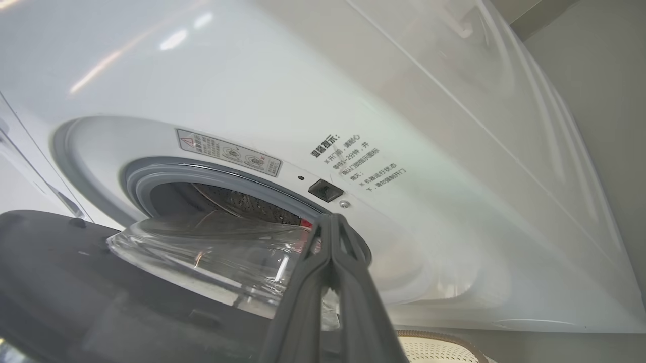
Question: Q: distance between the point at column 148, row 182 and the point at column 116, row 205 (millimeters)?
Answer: Just about 119 millimeters.

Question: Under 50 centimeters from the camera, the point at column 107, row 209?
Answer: yes

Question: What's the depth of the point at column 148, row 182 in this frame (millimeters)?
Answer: It's roughly 241 millimeters from the lens.

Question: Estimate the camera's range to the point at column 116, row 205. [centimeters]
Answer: It's roughly 30.9 centimeters from the lens.

